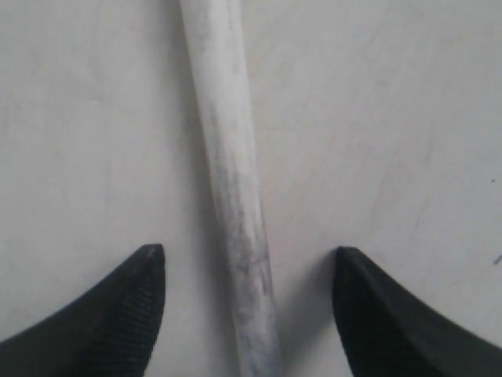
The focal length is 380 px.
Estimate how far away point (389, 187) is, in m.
0.117
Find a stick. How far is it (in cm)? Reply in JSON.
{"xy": [213, 29], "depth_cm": 10.1}
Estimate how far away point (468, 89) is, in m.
0.108
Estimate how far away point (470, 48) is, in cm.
10.4
